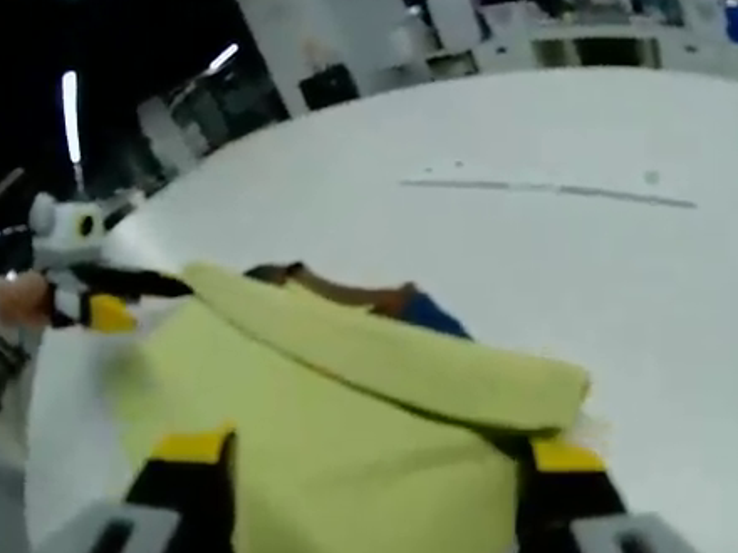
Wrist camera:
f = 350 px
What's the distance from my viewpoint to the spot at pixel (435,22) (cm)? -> 184.2
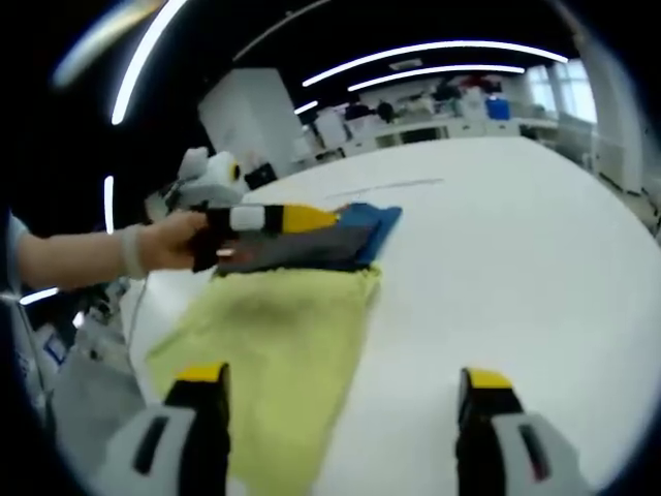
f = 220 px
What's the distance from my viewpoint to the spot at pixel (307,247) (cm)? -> 32.3
